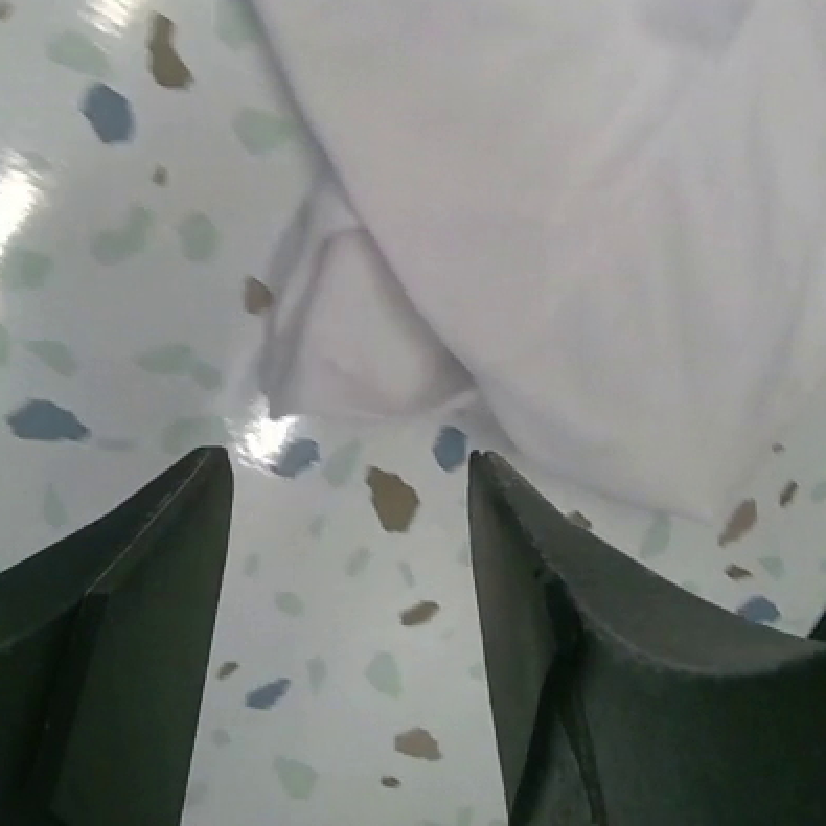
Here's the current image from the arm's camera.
Looking at the gripper, is the white cloth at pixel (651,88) off to its left or its right?
Answer:
right
Tell me how much farther the gripper must advance to line up with the white cloth. Answer in inches.
Answer:
5.7
